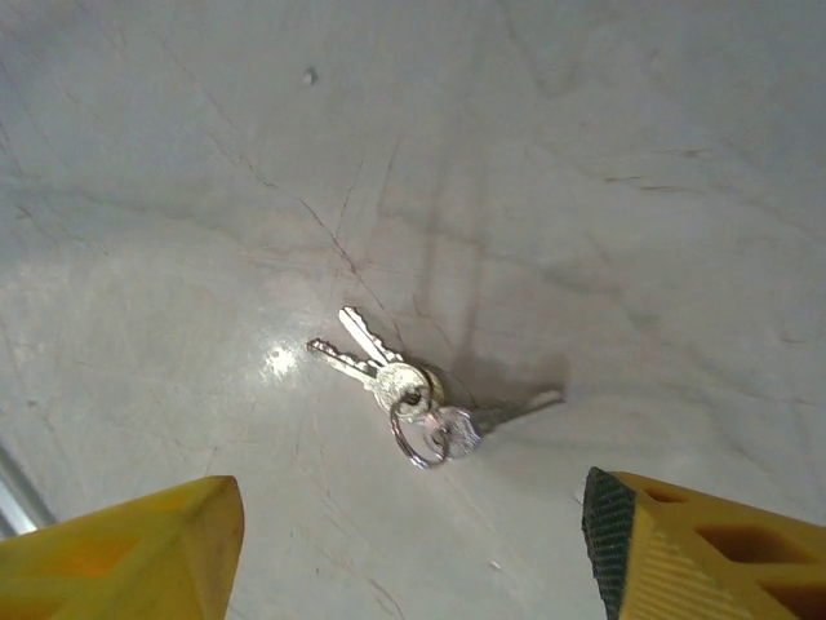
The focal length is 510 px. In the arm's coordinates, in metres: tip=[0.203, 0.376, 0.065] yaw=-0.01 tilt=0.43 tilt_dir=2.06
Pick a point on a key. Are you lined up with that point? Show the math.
Key: pixel (365, 339)
Where the gripper would land: (453, 423)
Offset right in the picture ≈ -0.025 m
Offset up in the picture ≈ 0.024 m
Picture right, in the arm's axes = (cos(yaw), sin(yaw)) = (cos(-0.01), sin(-0.01)) = (1.000, -0.010)
Picture up, in the arm's axes = (-sin(yaw), cos(yaw)) = (0.010, 1.000)
Move = offset right × picture right + offset up × picture up = -0.025 × (1.000, -0.010) + 0.024 × (0.010, 1.000) = (-0.025, 0.024) m
Goal = tip + move = (0.203, 0.376) + (-0.025, 0.024) = (0.178, 0.400) m
Length of the move = √((-0.025)² + 0.024²) = 0.035 m
Lined up (within 0.02 m)? 0.035 ≥ 0.02, so no
